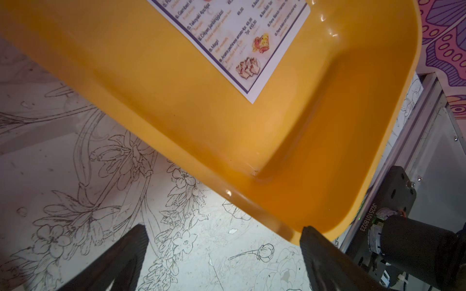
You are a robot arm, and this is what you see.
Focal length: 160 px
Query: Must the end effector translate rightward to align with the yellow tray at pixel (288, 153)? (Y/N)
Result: Y
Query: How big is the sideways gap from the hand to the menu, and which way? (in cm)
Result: right by 1.9
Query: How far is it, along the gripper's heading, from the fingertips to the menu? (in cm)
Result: 13.6
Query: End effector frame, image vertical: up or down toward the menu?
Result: up
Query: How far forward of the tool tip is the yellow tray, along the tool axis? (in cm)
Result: 9.8
